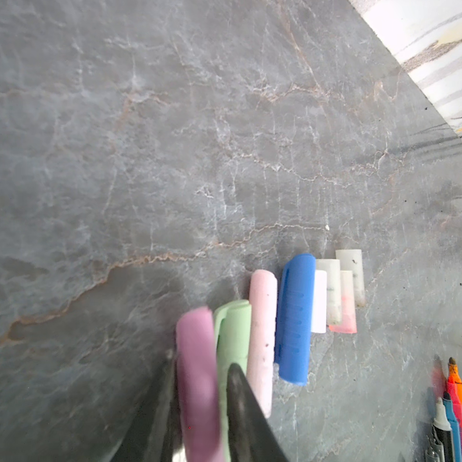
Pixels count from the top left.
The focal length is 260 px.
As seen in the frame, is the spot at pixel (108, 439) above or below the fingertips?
below
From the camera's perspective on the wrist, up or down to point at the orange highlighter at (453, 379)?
down
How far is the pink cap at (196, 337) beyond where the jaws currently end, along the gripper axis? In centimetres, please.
approx. 0.9 cm
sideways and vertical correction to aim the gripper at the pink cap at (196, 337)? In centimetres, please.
0.0 cm right and 0.8 cm up
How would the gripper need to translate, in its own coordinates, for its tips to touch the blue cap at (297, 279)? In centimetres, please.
5.2 cm right, 0.5 cm up and 4.5 cm forward
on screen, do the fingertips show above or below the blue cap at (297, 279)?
below
